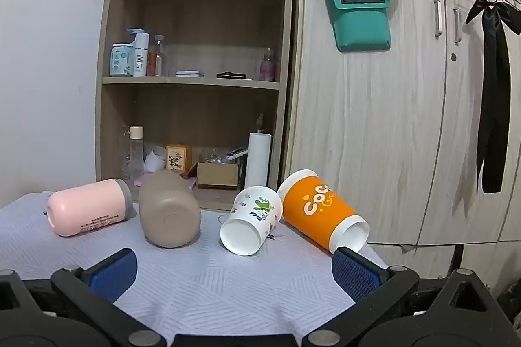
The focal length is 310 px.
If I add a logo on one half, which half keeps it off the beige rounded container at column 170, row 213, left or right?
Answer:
right
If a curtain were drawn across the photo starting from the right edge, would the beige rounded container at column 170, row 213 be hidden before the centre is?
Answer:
no
